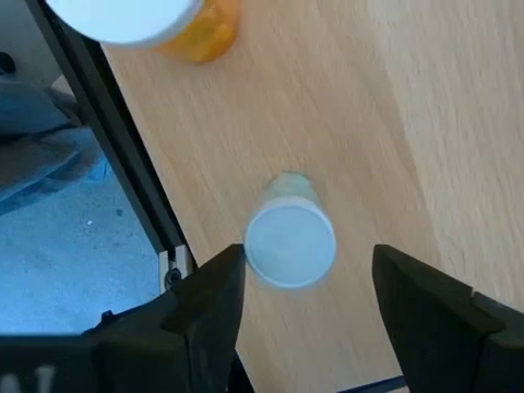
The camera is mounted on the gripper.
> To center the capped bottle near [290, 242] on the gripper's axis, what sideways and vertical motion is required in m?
0.008 m left; 0.009 m up
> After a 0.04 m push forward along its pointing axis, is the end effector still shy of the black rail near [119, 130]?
Yep
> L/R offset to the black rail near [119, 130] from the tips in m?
0.096 m left
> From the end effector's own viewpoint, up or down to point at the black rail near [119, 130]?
Up
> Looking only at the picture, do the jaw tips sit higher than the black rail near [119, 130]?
Nope
